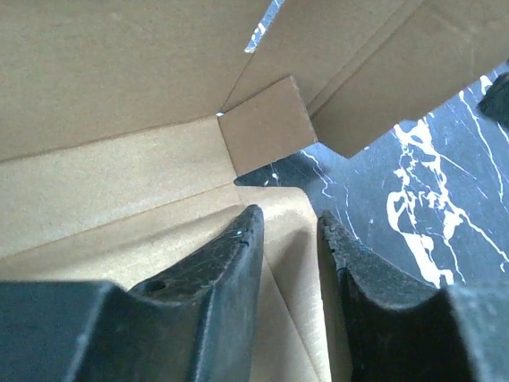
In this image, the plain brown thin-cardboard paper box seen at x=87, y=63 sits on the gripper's left.
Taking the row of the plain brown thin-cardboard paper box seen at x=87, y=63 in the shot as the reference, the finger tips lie below it.
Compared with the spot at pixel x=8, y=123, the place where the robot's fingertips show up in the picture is lower.
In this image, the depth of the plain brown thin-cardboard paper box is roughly 89 millimeters.
